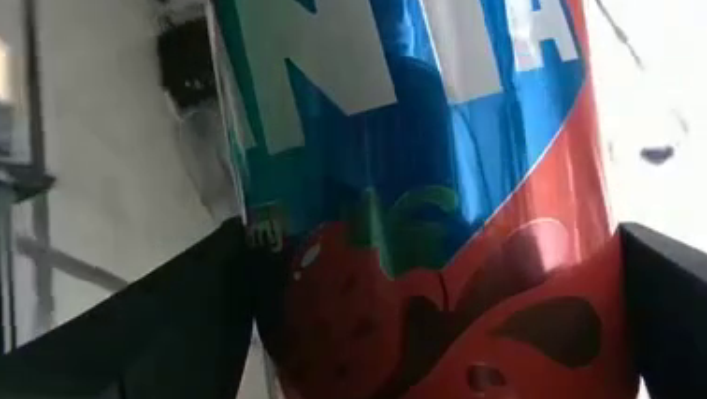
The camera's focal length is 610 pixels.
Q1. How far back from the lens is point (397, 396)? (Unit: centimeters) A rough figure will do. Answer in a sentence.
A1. Relative to the camera, point (397, 396) sits at a depth of 8 cm.

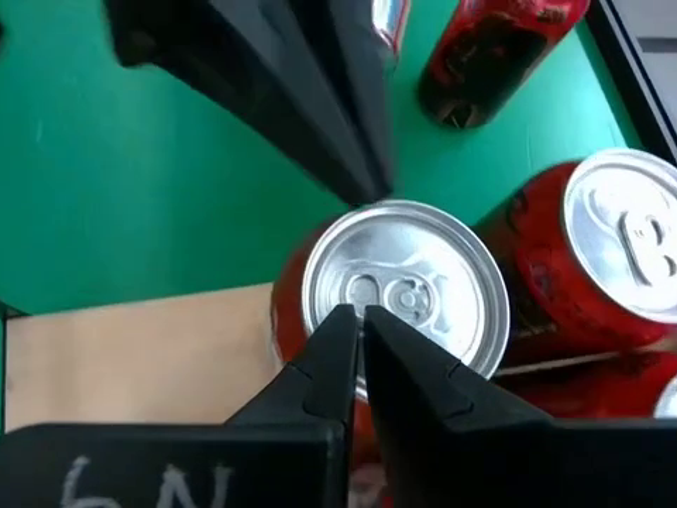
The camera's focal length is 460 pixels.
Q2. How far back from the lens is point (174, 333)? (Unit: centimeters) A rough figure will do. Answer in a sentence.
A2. Relative to the camera, point (174, 333) sits at a depth of 22 cm.

